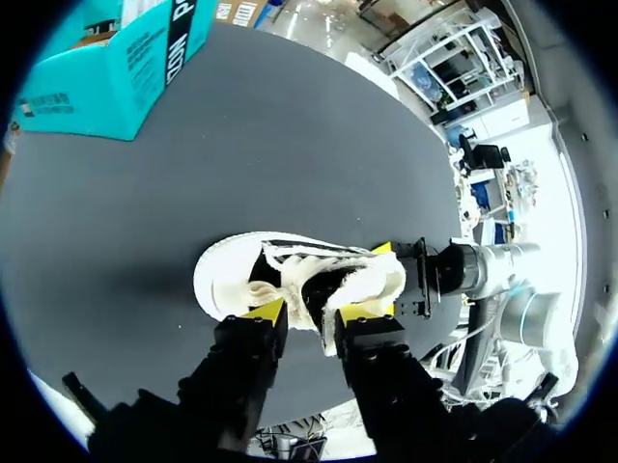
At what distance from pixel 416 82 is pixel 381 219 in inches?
123.99

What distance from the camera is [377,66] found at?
6.862 feet

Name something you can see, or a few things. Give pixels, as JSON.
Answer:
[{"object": "teal shoebox", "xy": [107, 72]}]

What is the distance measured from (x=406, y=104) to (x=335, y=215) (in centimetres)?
278.8

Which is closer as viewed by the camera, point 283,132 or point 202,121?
point 202,121

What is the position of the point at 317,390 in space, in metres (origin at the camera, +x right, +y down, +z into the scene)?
(0.009, 0.233, 0.222)

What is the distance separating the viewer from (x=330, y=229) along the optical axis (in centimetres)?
27.3

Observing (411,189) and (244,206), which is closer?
(244,206)

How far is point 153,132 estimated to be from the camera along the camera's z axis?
0.555 ft

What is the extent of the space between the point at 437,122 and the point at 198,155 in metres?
3.578

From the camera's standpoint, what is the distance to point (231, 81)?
22.8 centimetres

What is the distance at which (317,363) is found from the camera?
0.757 ft

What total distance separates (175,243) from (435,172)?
0.622 metres

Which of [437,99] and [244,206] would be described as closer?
[244,206]

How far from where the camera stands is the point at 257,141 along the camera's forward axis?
0.238 metres

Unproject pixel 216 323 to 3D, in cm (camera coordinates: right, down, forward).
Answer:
(-10.0, 10.2, 18.2)

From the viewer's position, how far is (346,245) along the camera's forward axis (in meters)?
0.281

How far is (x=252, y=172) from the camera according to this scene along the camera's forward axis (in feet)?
0.753
